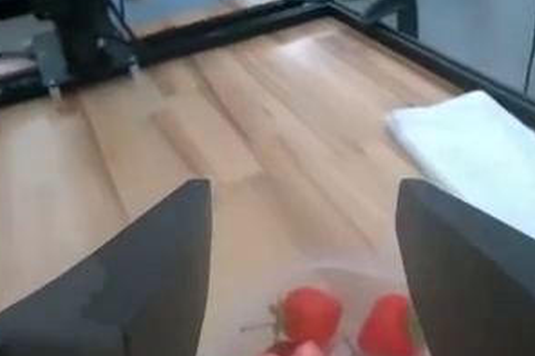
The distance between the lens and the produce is 14 in.
